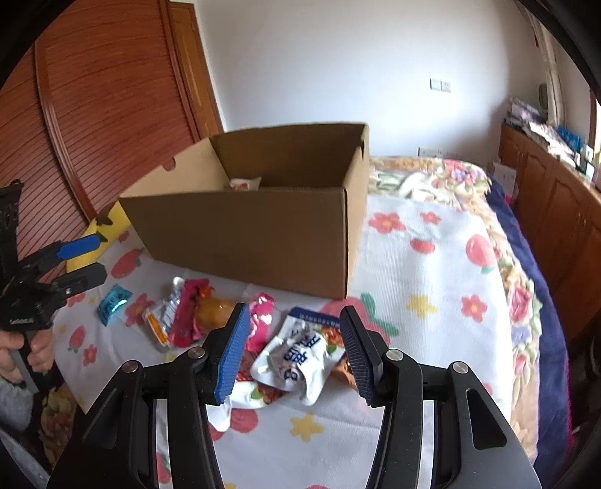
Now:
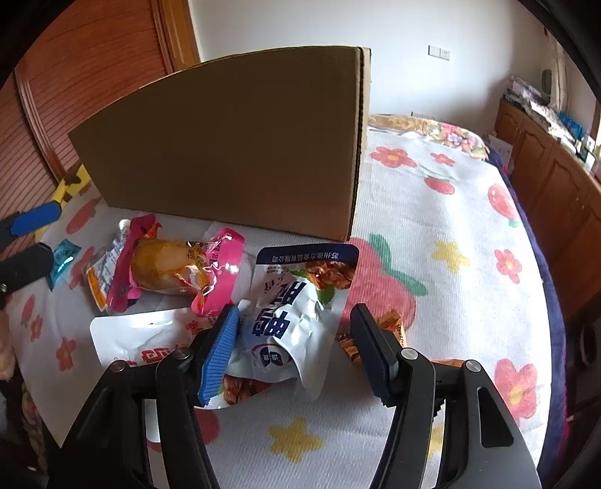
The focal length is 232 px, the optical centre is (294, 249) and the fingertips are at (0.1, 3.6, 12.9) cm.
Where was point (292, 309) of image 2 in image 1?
[310, 351]
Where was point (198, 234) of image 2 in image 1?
[238, 293]
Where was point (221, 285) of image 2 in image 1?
[260, 331]
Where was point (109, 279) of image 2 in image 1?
[170, 323]
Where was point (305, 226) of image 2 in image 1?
[313, 289]
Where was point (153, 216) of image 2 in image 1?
[205, 279]
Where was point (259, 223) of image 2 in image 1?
[280, 285]
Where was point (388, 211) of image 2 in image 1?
[377, 274]
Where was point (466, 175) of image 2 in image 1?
[448, 231]
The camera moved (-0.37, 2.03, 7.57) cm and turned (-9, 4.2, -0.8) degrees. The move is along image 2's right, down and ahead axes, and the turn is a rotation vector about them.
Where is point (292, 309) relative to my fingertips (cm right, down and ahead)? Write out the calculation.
In image 1: (310, 351)
Lens distortion: small
With the camera's turn undone = (310, 351) rotated by (9, -4.2, 0.8) degrees = (291, 310)
Parallax in x = 291 - 292 = -1 px, too small to triangulate
Depth ≈ 10.8 cm
Right of the camera = (x - centre x) * depth / focal length = (292 - 294) * 10.8 / 232 = -0.1 cm
Down from the camera = (y - centre y) * depth / focal length = (309 - 249) * 10.8 / 232 = 2.8 cm
From the fingertips = (right, down, depth) - fingertips = (-0.1, 2.8, 10.8) - (0.1, 3.6, 12.9) = (-0.2, -0.8, -2.1) cm
Would closing now pinch that exact spot? maybe
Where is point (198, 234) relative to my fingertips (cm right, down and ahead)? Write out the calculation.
In image 1: (238, 293)
Lens distortion: too large to triangulate
Depth ≈ 17.9 cm
Right of the camera ≈ -7.9 cm
Down from the camera ≈ -1.2 cm
From the fingertips = (right, down, depth) - fingertips = (-7.9, -1.2, 17.9) - (0.1, 3.6, 12.9) = (-8.0, -4.8, 5.0) cm
Would closing now pinch that exact spot? no
